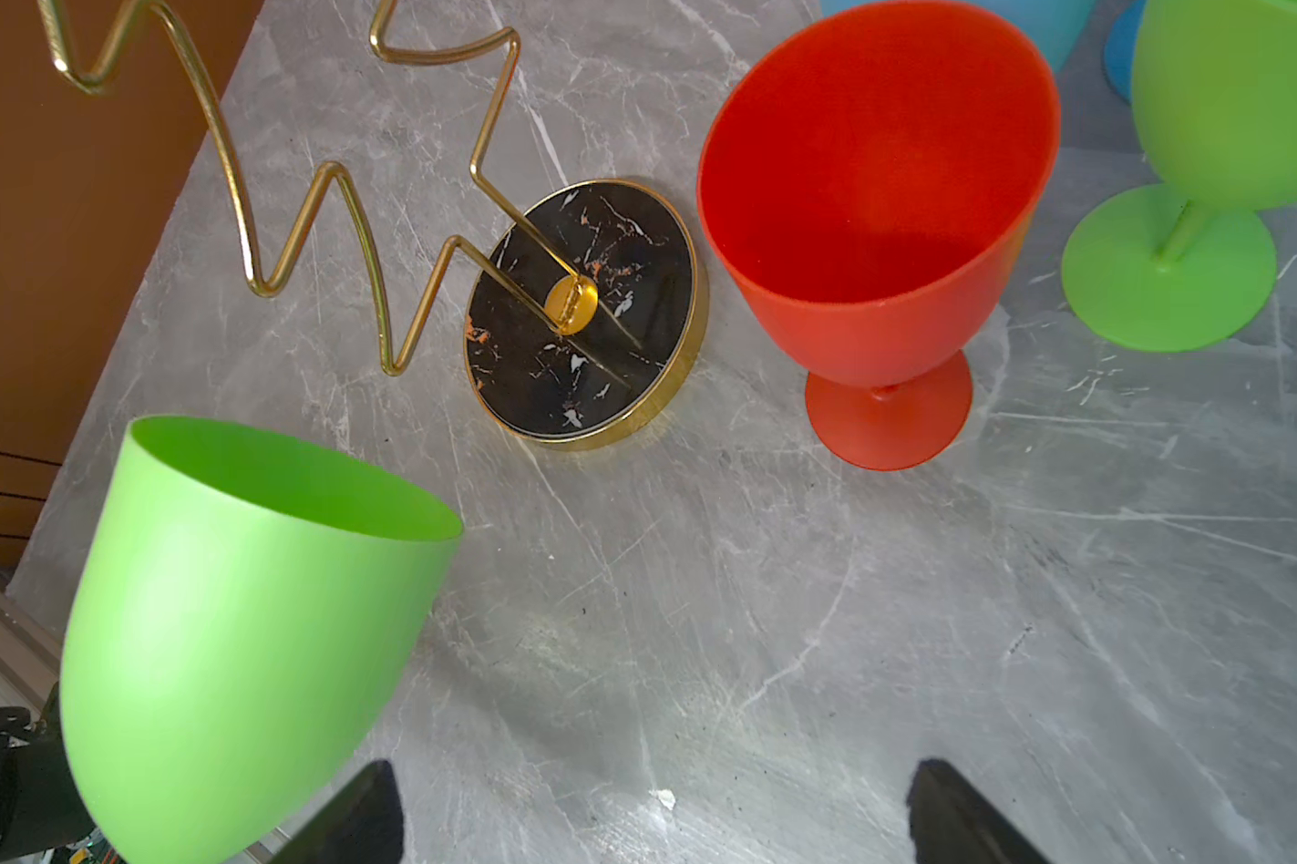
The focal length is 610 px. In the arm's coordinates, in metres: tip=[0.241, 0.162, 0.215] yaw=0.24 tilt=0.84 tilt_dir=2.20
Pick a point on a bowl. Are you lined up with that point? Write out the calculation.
Bowl: pixel (244, 602)
Where the gripper would land, going straight down: (826, 690)
Offset right in the image ≈ -0.095 m
Offset up in the image ≈ 0.028 m
Image right, in the arm's axes = (cos(yaw), sin(yaw)) = (cos(0.24), sin(0.24)) = (0.971, 0.238)
Image up, in the arm's axes = (-sin(yaw), cos(yaw)) = (-0.238, 0.971)
Move = offset right · image right + offset up · image up = -0.095 · (0.971, 0.238) + 0.028 · (-0.238, 0.971) = (-0.099, 0.005) m
Target = tip + move = (0.241, 0.162) + (-0.099, 0.005) = (0.142, 0.167) m
Distance to move = √((-0.099)² + 0.005²) = 0.099 m
Lined up (within 0.02 m)? 0.099 ≥ 0.02, so no
